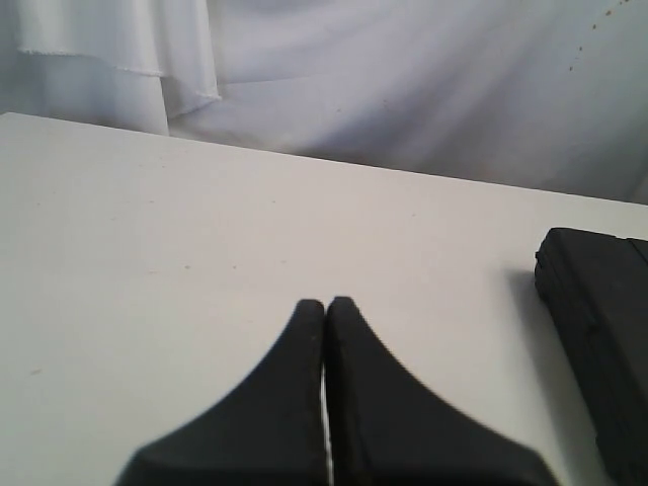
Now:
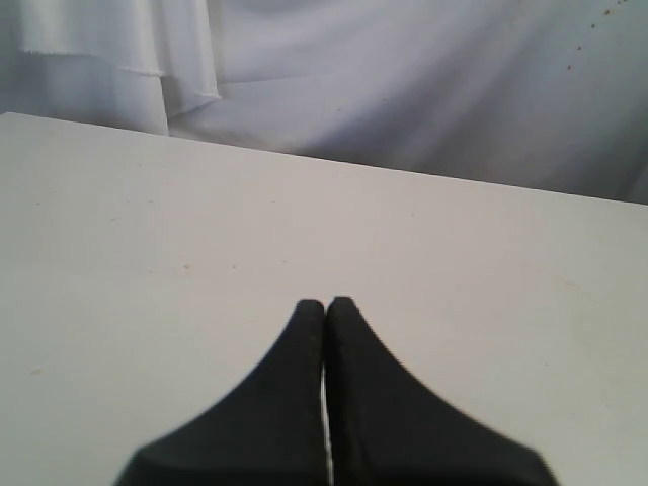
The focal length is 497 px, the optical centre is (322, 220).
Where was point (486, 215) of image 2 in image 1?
[487, 215]
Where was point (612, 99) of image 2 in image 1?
[613, 100]
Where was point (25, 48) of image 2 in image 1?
[24, 48]
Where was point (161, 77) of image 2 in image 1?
[161, 77]
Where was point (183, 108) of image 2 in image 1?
[183, 109]
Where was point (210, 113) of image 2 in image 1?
[210, 114]
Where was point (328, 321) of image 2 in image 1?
on the gripper
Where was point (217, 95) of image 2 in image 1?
[217, 96]
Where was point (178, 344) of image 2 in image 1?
[177, 345]
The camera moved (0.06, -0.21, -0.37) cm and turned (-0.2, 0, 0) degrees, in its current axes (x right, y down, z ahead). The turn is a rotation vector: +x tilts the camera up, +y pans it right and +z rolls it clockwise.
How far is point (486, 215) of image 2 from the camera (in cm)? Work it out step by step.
Match in image 1: (487, 215)
Lens distortion: small
Without the rotation = (487, 215) rotated by (0.2, 0, 0) degrees = (487, 213)
Shift in y = 213 − 215 = -2 px, too small to triangulate
Estimated depth ≈ 60.2 cm
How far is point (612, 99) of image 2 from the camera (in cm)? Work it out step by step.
Match in image 1: (613, 100)
Lens distortion: small
Without the rotation = (613, 100) rotated by (0.2, 0, 0) degrees = (613, 98)
Shift in x = 613 − 612 = 1 px, too small to triangulate
Estimated depth ≈ 80.2 cm
